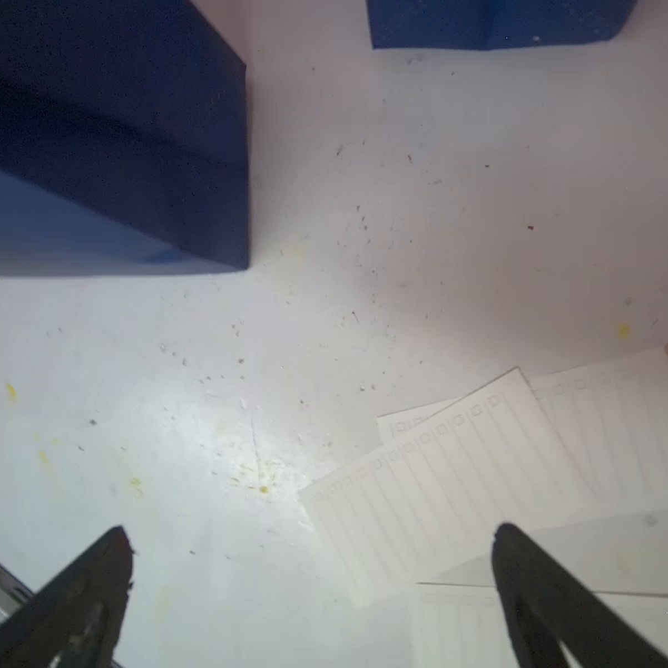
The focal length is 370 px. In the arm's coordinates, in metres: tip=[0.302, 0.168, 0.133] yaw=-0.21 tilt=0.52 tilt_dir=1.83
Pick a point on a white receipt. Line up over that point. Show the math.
White receipt: pixel (409, 511)
Where the gripper would land: (372, 427)
Gap right in the image ≈ 0.021 m
Gap up in the image ≈ -0.042 m
Image right, in the arm's axes = (cos(yaw), sin(yaw)) = (cos(-0.21), sin(-0.21)) = (0.978, -0.208)
Image up, in the arm's axes = (-sin(yaw), cos(yaw)) = (0.208, 0.978)
Move = gap right × image right + gap up × image up = 0.021 × (0.978, -0.208) + (-0.042) × (0.208, 0.978) = (0.012, -0.045) m
New position = tip + move = (0.302, 0.168) + (0.012, -0.045) = (0.314, 0.123) m
Length of the move = √(0.012² + (-0.045)²) = 0.047 m
Lined up already (within 0.02 m)? 0.047 ≥ 0.02, so no
